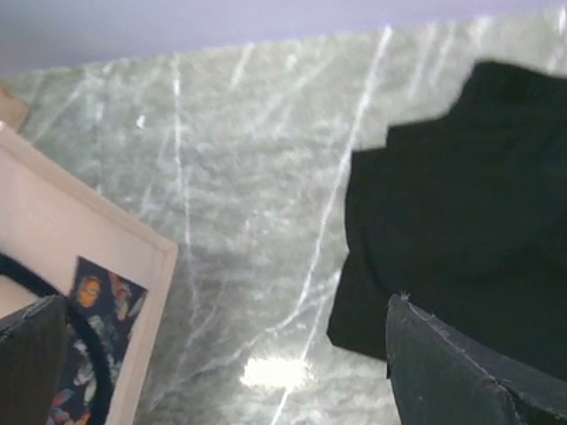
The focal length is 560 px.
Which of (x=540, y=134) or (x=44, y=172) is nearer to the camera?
(x=44, y=172)

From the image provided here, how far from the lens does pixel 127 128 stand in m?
0.631

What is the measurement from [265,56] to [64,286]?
0.354 meters

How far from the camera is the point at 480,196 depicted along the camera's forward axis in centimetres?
47.2

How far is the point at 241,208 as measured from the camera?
56.0cm

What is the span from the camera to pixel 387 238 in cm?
48.9

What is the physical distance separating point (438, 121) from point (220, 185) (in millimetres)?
220

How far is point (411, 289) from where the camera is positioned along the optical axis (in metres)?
0.467

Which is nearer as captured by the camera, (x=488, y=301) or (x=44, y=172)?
(x=44, y=172)

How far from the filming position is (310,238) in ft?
1.740

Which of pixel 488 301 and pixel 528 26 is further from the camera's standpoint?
pixel 528 26

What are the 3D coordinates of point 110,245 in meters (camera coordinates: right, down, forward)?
(-0.142, 0.027, 0.445)

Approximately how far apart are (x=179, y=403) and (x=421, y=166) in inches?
12.11

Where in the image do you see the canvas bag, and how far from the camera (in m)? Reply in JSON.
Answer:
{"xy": [14, 237], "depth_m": 0.330}

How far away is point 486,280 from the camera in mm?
454

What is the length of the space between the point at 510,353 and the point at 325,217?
0.650ft

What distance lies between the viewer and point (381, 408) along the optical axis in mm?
461

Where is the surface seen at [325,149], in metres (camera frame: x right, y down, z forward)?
(0.041, -0.062, 0.560)
